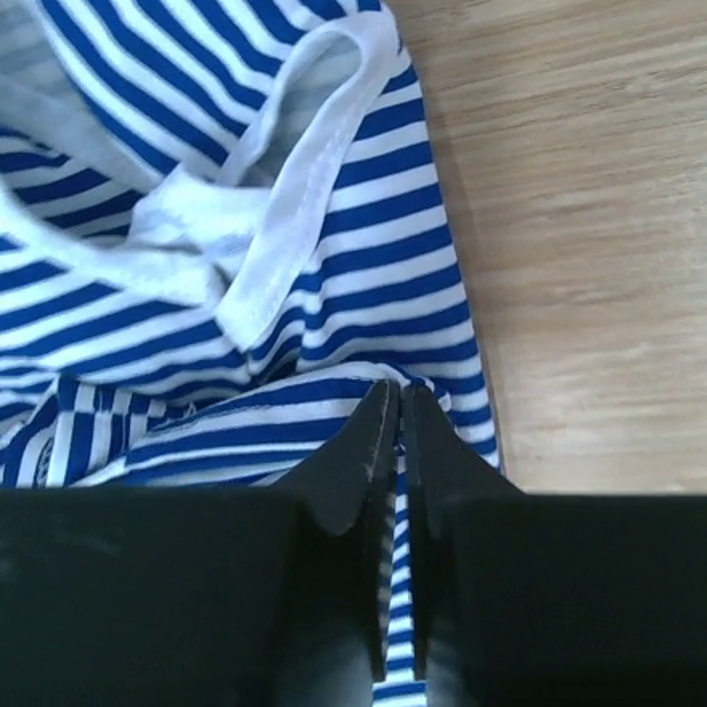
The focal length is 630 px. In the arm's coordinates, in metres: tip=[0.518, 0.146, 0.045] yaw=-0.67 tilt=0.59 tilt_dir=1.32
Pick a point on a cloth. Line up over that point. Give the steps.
Cloth: pixel (174, 237)
Spot straight below the gripper: (398, 396)
Gap right in the image ≈ -0.057 m
Gap up in the image ≈ 0.034 m
Image right, in the arm's axes = (cos(yaw), sin(yaw)) = (cos(-0.67), sin(-0.67)) = (0.784, -0.621)
Image up, in the arm's axes = (-sin(yaw), cos(yaw)) = (0.621, 0.784)
Move = gap right · image right + gap up · image up = -0.057 · (0.784, -0.621) + 0.034 · (0.621, 0.784) = (-0.024, 0.062) m
Target = tip + move = (0.518, 0.146) + (-0.024, 0.062) = (0.494, 0.208) m
Distance to move = √((-0.024)² + 0.062²) = 0.066 m
Lined up already (within 0.02 m)? 0.066 ≥ 0.02, so no
